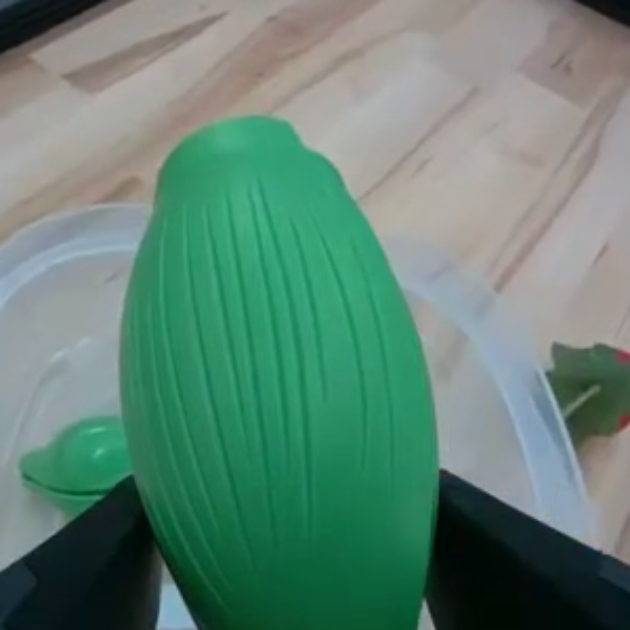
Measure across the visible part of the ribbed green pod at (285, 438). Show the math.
Actual size ~ 3.8 cm
Endpoints: (131, 456), (436, 422)
Size in pixels = sqrt((436 - 131)**2 + (456 - 422)**2) = 307 px
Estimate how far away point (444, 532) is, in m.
0.09
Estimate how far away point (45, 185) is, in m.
0.27
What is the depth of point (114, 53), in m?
0.33
